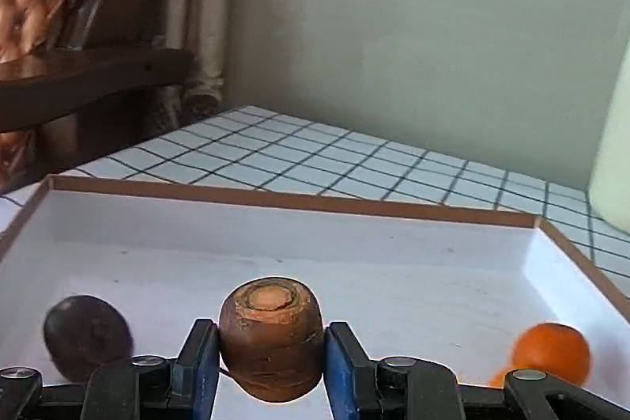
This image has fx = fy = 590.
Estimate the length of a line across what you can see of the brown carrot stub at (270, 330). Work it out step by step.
Real size: about 3.2 cm
Edges: (265, 277), (278, 402)
Size in the image = sqrt((278 - 265)^2 + (402 - 277)^2) = 126 px
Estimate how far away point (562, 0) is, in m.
0.58
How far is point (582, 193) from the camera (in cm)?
58.0
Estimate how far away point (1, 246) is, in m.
0.27
